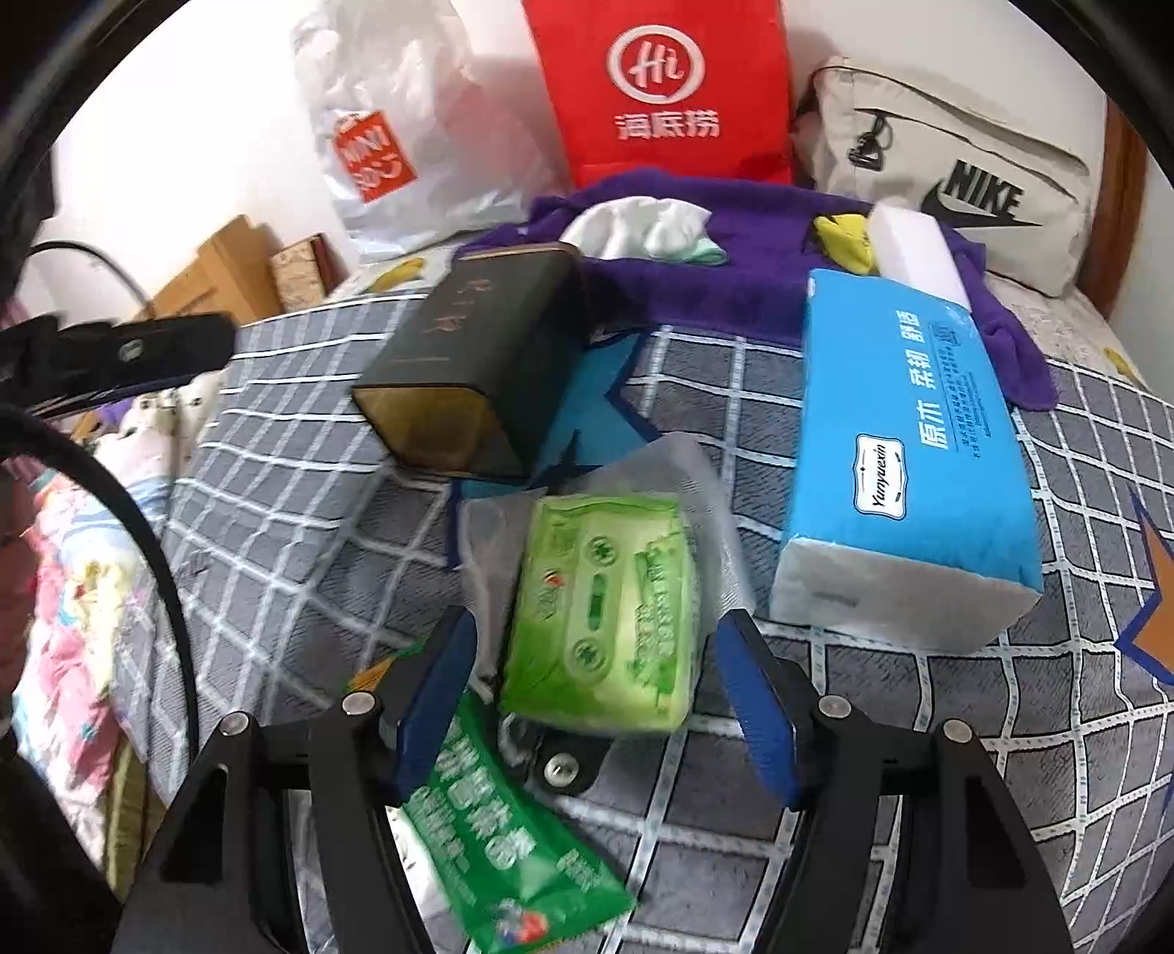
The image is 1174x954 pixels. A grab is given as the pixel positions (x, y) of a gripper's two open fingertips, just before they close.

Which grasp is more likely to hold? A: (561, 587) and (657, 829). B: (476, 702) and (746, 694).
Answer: B

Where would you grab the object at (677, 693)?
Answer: [[508, 613], [729, 627]]

